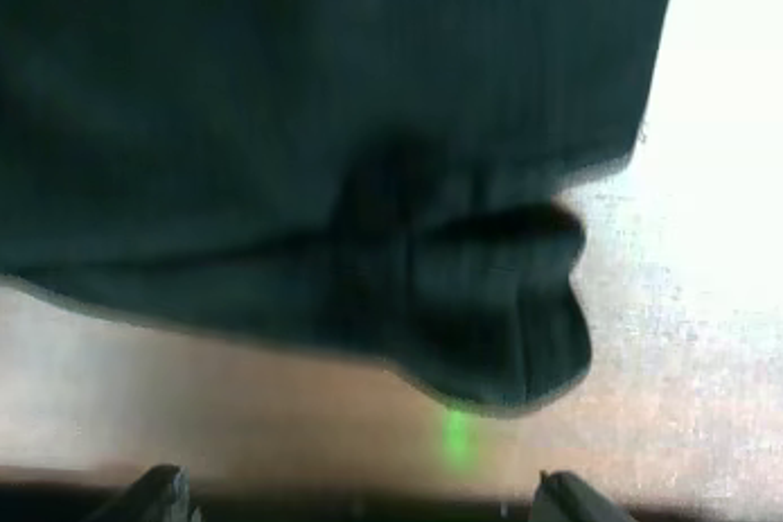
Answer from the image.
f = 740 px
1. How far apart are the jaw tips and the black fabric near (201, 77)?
roughly 2.8 in
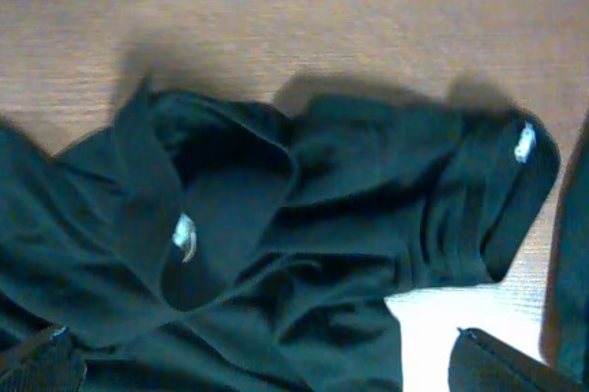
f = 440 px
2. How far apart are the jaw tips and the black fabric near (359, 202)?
roughly 9.2 in
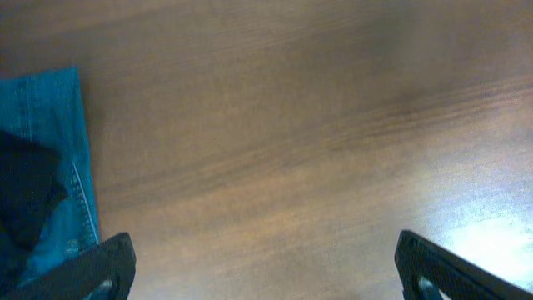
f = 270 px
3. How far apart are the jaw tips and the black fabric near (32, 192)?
roughly 12.4 in
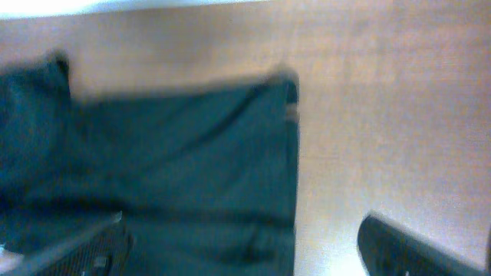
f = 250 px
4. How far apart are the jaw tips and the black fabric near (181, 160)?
roughly 10.8 in
